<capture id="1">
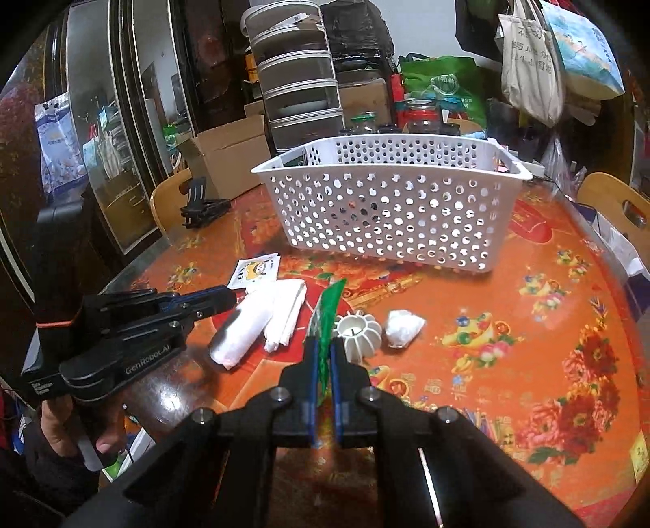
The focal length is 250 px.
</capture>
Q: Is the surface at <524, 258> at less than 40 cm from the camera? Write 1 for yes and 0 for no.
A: 1
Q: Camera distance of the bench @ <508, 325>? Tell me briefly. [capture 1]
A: Approximately 18.8 cm.
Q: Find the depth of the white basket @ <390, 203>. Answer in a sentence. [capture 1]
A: It's 22.1 cm away.
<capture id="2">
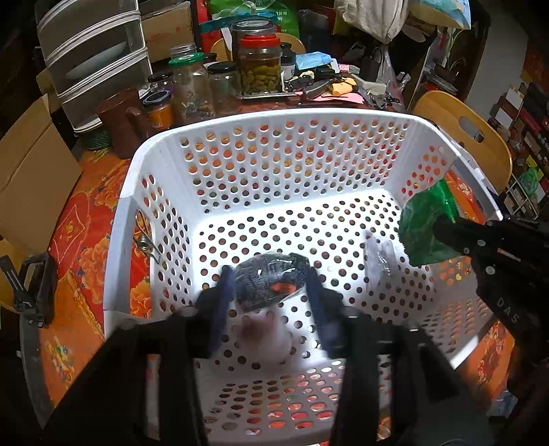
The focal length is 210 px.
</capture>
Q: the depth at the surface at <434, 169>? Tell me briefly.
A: About 18.5 cm from the camera.
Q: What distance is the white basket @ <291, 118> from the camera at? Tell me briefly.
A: Looks like 16.9 cm.
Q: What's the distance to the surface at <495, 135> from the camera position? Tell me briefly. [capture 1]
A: 79.6 cm.
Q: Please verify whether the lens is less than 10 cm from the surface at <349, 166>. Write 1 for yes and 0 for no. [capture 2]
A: 0
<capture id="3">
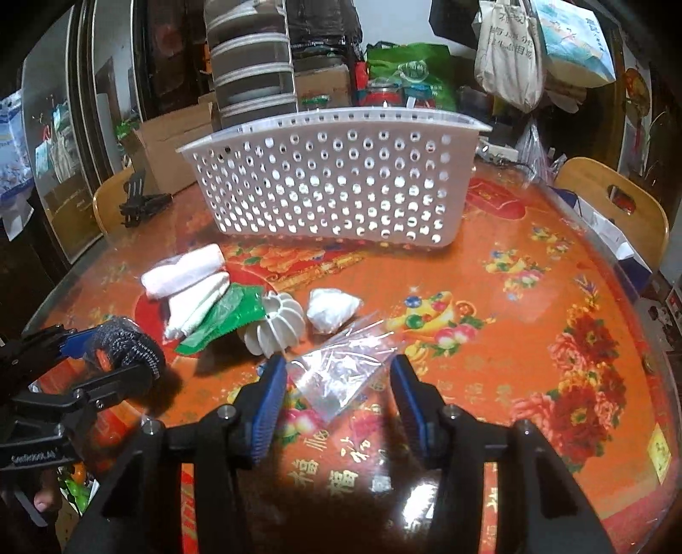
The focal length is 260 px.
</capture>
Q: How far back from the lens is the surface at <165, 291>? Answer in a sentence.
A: I'd say 18.7 cm.
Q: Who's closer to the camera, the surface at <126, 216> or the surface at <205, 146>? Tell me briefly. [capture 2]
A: Closer: the surface at <126, 216>
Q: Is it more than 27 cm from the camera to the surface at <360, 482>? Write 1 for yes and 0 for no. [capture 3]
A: 0
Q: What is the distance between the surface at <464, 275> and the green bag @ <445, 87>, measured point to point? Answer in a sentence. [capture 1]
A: I'd say 102.7 cm.
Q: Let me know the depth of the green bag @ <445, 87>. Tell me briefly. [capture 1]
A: About 74.2 cm.
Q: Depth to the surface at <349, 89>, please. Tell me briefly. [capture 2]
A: Roughly 41.3 cm.
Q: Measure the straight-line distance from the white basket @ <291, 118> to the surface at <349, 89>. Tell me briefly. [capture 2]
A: Just about 37.2 cm.
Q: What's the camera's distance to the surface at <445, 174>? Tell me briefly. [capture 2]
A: 16.9 cm.
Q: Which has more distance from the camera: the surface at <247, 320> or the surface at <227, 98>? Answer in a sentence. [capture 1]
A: That's the surface at <227, 98>.
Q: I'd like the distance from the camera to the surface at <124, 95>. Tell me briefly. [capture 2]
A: Estimated at 26.0 cm.
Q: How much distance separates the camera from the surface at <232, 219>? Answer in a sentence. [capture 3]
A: Its depth is about 26.5 cm.
